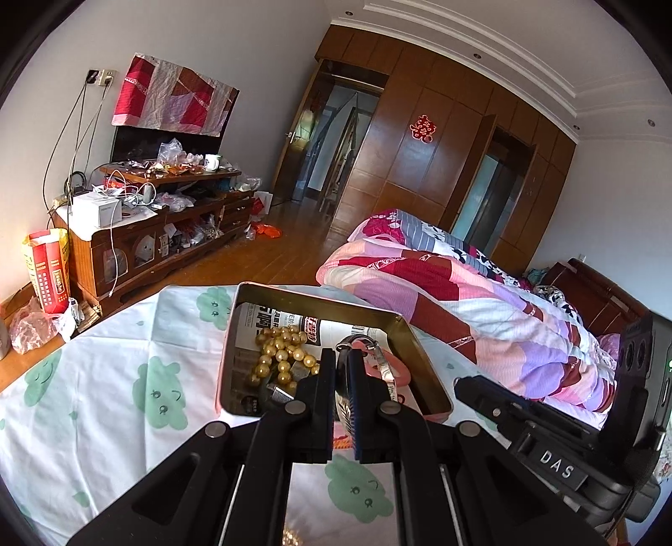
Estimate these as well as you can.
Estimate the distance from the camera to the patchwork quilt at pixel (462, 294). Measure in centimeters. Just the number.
72.4
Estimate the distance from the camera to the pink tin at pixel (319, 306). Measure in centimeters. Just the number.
28.7
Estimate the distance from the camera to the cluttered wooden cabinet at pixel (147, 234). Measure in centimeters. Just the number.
90.9
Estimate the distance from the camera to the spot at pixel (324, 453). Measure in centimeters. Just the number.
6.5
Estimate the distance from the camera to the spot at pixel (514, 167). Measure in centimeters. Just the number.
251.1
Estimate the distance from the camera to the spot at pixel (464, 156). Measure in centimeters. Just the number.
245.8
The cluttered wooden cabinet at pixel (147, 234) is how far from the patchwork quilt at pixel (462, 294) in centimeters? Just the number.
127.7
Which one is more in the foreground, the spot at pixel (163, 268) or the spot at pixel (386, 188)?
spot at pixel (163, 268)
